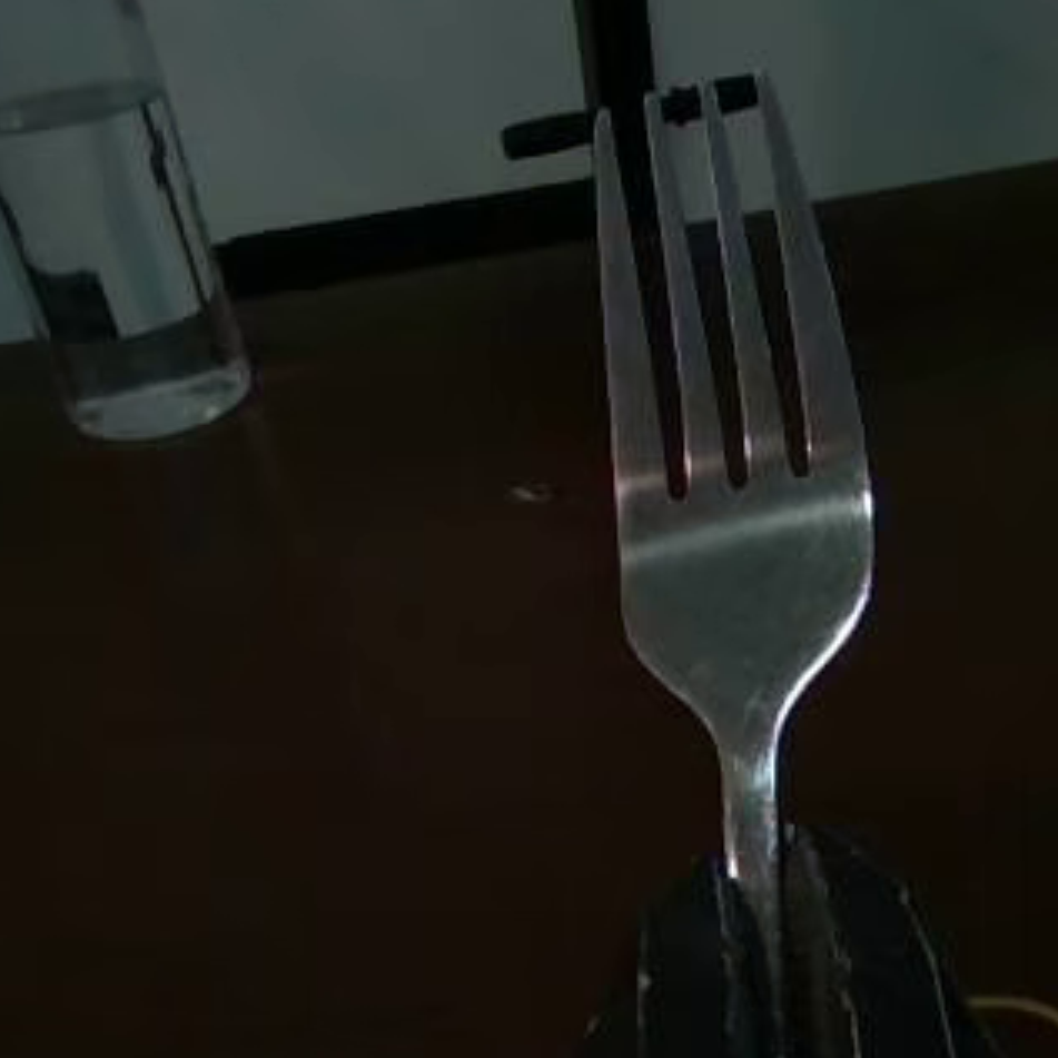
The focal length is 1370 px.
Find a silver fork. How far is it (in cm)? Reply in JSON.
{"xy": [745, 575], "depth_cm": 11.7}
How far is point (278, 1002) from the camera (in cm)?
27.7
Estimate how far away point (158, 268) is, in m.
0.496
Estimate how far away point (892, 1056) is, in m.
0.078
